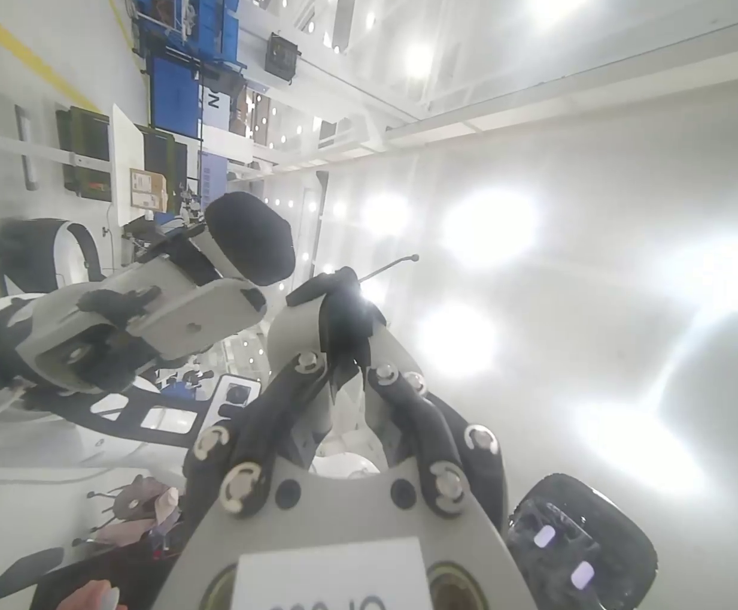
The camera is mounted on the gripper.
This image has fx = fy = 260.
Depth reading at point (91, 55) (metres)? Leave out the unit. 2.53
Measure how much further back point (361, 31) is relative to point (431, 420). Measure in metres. Leave out the unit. 5.18
What is the depth value of point (484, 289) (metres)? Leave out the unit. 4.80
Find the depth of point (550, 254). Measure in metres. Leave out the unit. 4.34
Does the camera see point (625, 269) from a shorter distance than point (251, 48)? Yes or no? Yes
Please estimate how far point (91, 55) lies from point (361, 31). Measure in metres. Leave out the unit. 4.76
